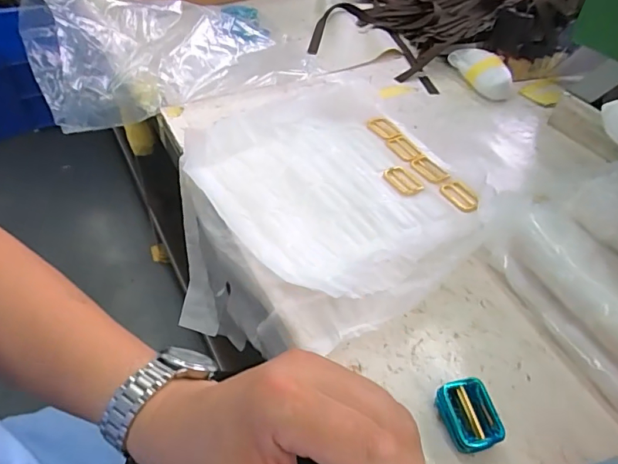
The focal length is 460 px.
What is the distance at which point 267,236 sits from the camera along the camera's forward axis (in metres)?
0.435

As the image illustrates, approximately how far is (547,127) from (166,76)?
0.509 meters

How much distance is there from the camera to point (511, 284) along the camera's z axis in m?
0.418

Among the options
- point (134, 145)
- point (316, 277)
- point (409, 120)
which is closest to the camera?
point (316, 277)

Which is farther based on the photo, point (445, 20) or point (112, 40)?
point (445, 20)

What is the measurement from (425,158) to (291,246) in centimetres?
21.8

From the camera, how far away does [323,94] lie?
1.957ft

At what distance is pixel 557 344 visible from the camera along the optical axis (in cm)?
38.0

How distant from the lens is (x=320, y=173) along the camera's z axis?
0.508 metres

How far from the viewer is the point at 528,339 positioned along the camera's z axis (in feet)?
1.262

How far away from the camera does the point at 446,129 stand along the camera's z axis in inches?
24.97

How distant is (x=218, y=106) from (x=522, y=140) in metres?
0.404

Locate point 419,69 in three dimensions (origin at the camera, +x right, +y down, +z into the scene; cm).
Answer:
(16.8, -24.7, 70.6)

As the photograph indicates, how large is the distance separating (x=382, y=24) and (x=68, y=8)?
1.710 feet

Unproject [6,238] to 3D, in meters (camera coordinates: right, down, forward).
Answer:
(-0.224, 0.004, 0.342)

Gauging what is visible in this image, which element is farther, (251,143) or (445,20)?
(445,20)

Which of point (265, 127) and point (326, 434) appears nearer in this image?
point (326, 434)

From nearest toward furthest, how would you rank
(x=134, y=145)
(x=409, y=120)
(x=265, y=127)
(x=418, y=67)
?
(x=265, y=127), (x=409, y=120), (x=418, y=67), (x=134, y=145)

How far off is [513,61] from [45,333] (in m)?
0.702

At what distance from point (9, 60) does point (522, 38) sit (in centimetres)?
167.6

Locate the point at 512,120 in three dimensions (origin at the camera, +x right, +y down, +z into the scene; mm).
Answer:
(282, -155, 642)

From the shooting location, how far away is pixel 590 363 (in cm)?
35.8

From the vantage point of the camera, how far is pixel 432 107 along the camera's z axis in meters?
0.663
